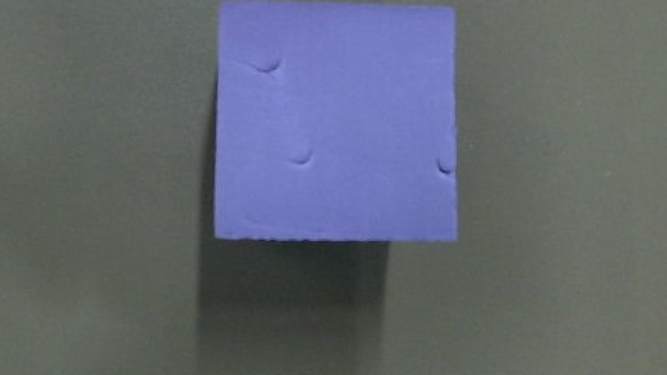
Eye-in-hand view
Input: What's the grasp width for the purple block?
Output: 60 millimeters
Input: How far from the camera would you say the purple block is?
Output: 162 millimeters
